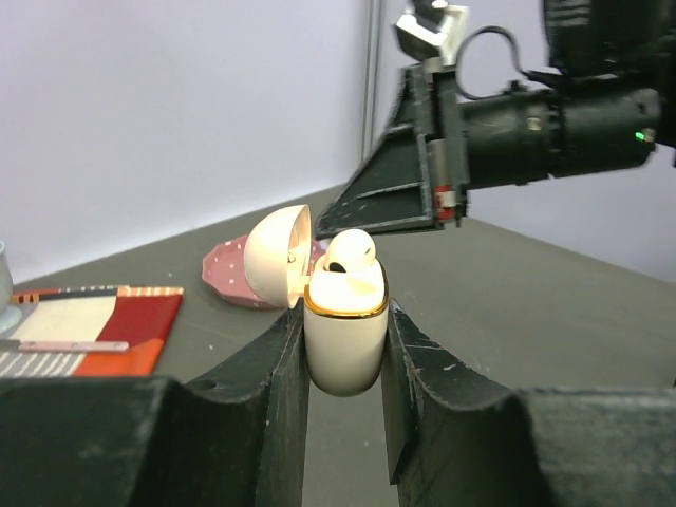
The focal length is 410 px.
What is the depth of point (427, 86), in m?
0.248
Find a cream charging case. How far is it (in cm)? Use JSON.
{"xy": [343, 333], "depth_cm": 10.0}
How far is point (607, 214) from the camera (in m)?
0.721
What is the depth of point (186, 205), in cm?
75.3
